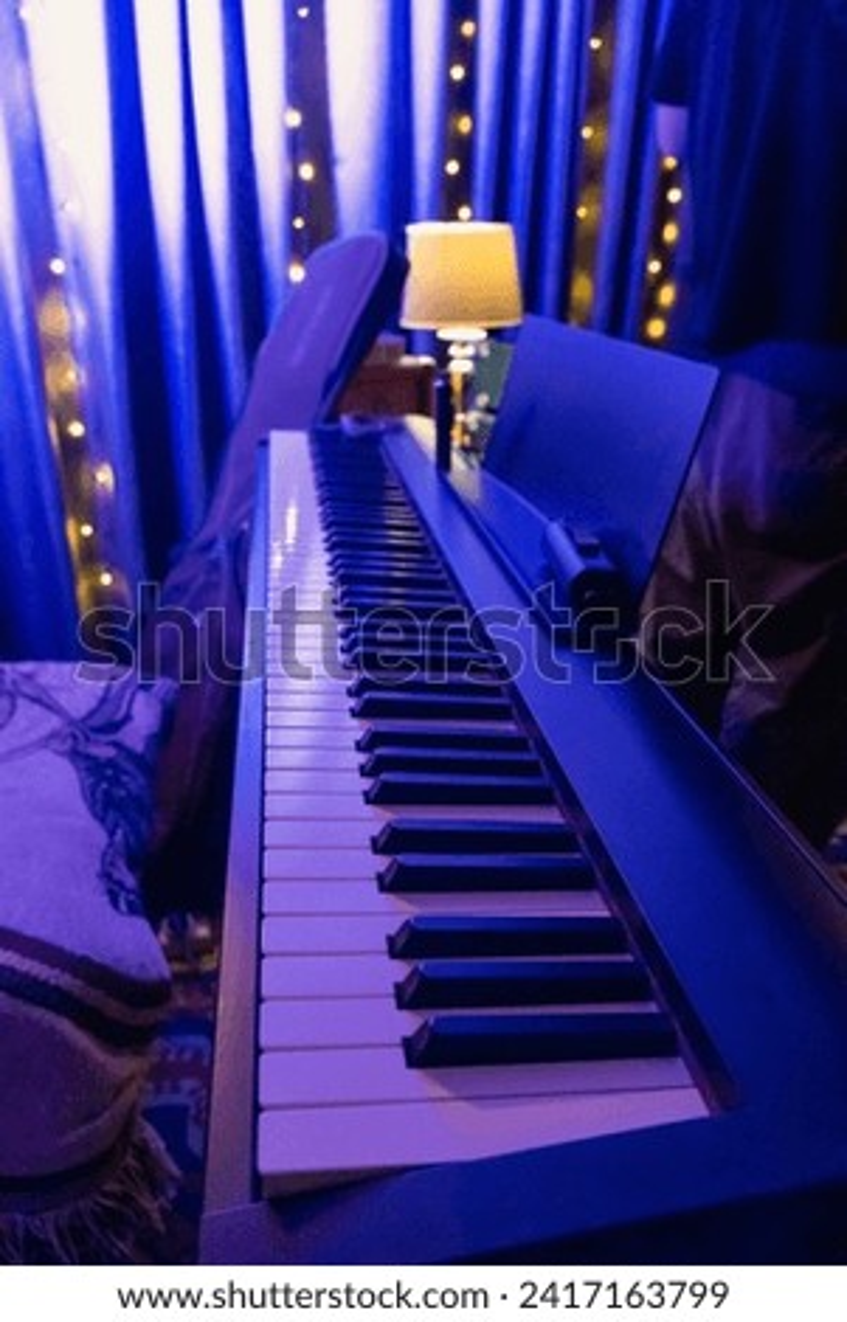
In this picture, how far from the camera is the piano keyboard? (in centimeters) Round it. approx. 71 cm
